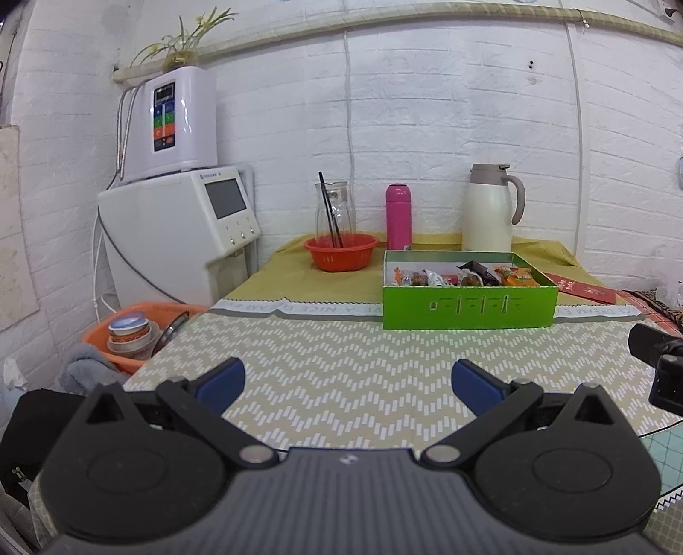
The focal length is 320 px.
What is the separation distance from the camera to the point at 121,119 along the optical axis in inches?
22.54

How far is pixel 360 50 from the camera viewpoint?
0.701 meters

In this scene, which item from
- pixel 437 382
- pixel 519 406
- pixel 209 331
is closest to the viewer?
pixel 519 406

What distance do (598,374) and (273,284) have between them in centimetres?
62.4

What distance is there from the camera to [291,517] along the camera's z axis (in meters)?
0.042

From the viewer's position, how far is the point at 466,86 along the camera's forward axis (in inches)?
27.35

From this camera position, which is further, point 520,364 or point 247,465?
point 520,364

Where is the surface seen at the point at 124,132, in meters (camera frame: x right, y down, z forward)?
(-0.559, -0.370, 0.565)

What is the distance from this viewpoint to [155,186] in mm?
661

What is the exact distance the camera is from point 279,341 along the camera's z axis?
451 millimetres

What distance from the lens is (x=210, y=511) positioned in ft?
0.130

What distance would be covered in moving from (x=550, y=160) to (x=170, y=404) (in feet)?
3.160

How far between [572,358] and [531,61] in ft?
2.633

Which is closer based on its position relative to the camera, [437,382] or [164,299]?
[437,382]

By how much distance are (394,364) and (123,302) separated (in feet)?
2.879

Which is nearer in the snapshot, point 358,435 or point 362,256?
point 358,435

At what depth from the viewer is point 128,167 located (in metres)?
0.677

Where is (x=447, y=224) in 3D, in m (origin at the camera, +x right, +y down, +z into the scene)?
(0.260, -0.162, 0.836)

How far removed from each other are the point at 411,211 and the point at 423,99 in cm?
31.3

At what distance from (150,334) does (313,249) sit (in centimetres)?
46.1

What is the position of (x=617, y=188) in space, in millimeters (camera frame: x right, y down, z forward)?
(816, -292, 692)

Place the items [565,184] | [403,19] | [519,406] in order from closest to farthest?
[519,406] < [403,19] < [565,184]

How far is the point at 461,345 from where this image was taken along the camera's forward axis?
42.2 cm
